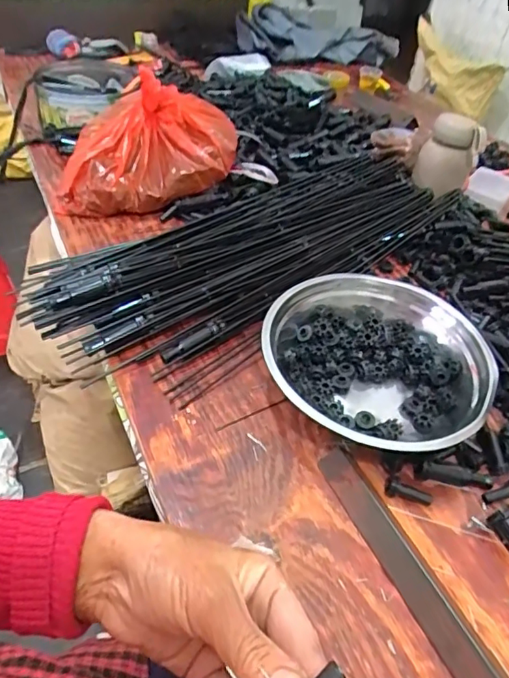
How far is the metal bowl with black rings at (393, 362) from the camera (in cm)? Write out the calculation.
Endpoints: (264, 362), (496, 362)
Physical size ≈ 23.0 cm
Size in pixels = 496 - 264 = 232 px
Focal length ≈ 510 px
Depth = focal length · physical size / size in pixels = 510 · 23.0 / 232 = 50.6 cm
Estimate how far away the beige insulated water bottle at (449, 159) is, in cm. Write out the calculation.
Endpoints: (473, 119), (434, 196)
Physical size ≈ 12.8 cm
Size in pixels = √((473 - 434)² + (196 - 119)²) = 86 px
Depth = focal length · physical size / size in pixels = 510 · 12.8 / 86 = 75.9 cm
